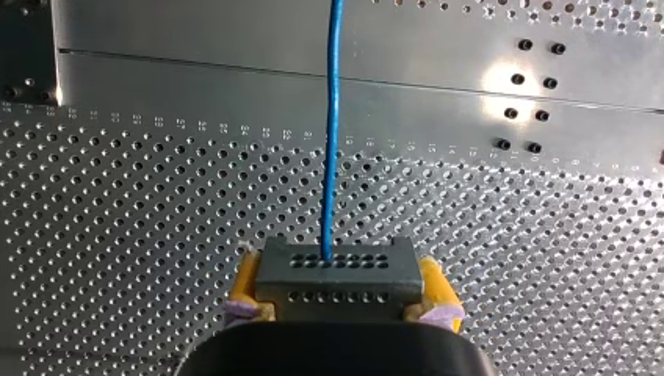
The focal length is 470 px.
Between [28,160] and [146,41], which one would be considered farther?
[28,160]

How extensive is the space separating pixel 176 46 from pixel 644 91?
1.409 feet

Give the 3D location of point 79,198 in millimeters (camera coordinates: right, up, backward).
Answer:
(-251, 3, -467)

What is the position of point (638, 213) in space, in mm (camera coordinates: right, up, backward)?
(305, -13, -475)

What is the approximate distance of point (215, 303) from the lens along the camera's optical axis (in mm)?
503

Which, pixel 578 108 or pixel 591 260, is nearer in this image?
pixel 578 108

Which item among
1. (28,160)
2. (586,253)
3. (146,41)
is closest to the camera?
(146,41)

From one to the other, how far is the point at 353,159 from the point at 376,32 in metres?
0.12

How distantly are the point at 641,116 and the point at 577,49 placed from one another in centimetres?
9.2

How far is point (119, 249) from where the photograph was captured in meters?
0.48

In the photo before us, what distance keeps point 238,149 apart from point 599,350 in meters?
0.45

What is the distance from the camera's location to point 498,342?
51.9cm

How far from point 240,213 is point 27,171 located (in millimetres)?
206

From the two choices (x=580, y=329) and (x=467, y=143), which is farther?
(x=580, y=329)

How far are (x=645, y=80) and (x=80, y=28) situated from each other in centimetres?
51.1

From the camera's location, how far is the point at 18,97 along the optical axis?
42.9cm

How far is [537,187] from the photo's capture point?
465 millimetres

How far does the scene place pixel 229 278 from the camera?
49.4 cm

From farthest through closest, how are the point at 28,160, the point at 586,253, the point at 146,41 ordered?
the point at 586,253
the point at 28,160
the point at 146,41

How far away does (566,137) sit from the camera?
1.474ft

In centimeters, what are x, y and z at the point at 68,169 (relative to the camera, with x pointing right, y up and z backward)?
(-25.7, 3.0, -45.9)

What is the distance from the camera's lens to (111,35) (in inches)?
16.49

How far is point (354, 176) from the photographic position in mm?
465
